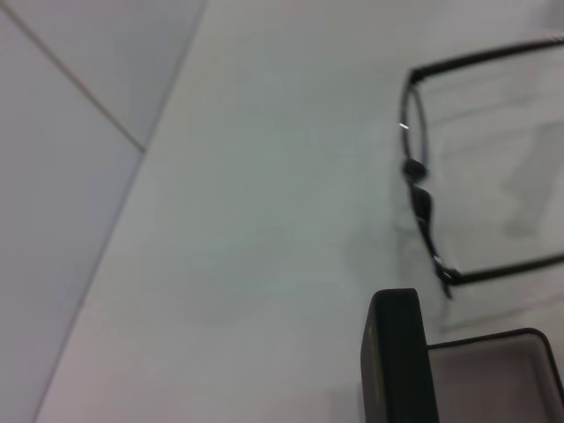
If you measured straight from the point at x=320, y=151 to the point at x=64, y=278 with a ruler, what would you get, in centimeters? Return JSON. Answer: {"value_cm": 20.1}
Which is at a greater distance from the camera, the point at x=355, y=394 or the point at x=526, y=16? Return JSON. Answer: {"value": "point at x=526, y=16"}
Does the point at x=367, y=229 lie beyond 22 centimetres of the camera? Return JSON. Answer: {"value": true}
